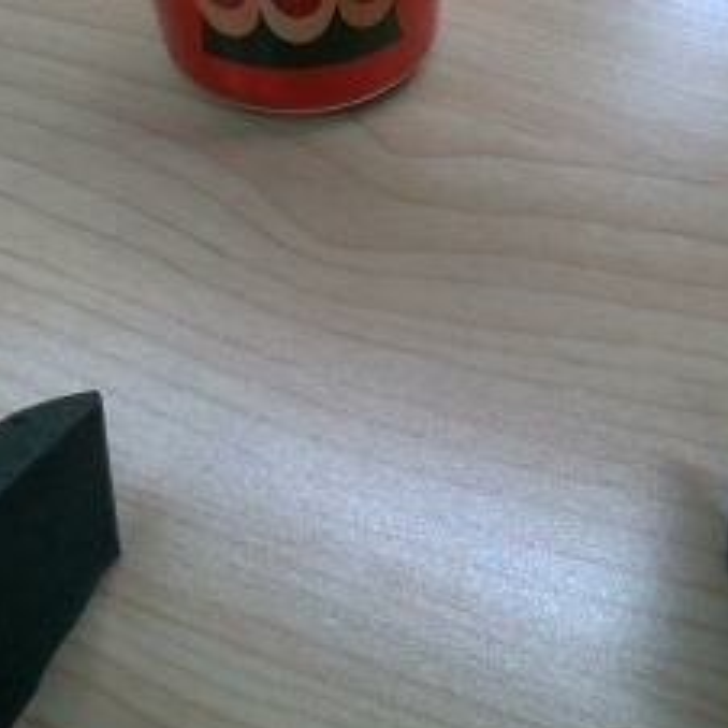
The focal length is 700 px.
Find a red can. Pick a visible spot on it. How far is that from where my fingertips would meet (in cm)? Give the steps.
Where the fingertips would meet: at (415, 426), depth ≈ 11.2 cm
Red can: at (281, 56), depth ≈ 12.4 cm
Forward = object depth − fingertip depth = 12.4 − 11.2 = 1.2 cm
Right of the fingertips ≈ -2.3 cm
Down from the fingertips ≈ -6.5 cm
Total distance = √(forward² + right² + down²) = √(1.2² + (-2.3)² + (-6.5)²) = 7.0 cm
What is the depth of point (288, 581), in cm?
9.8
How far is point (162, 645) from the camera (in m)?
0.09
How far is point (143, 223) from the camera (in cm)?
12.7
